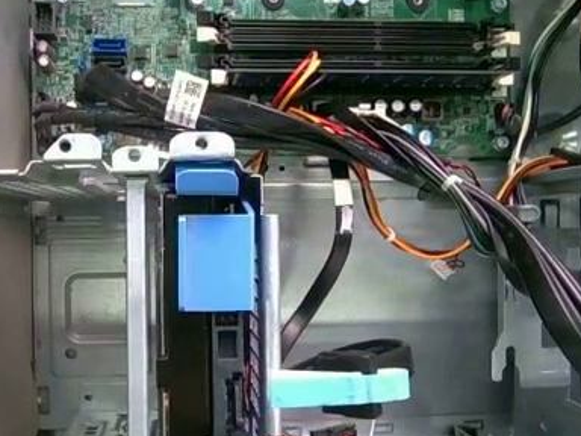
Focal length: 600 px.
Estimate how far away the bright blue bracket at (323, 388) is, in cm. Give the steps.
Actual span ~ 3.2 cm
Edges: (268, 389), (409, 387)
Apparent span = sqrt((409 - 268)**2 + (389 - 387)**2) = 141 px
Distance = focal length * actual span / apparent span = 600 * 3.2 / 141 = 13.6 cm
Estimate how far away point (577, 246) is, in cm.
25.0
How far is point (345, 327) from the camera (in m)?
0.322
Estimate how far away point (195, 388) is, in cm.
16.6
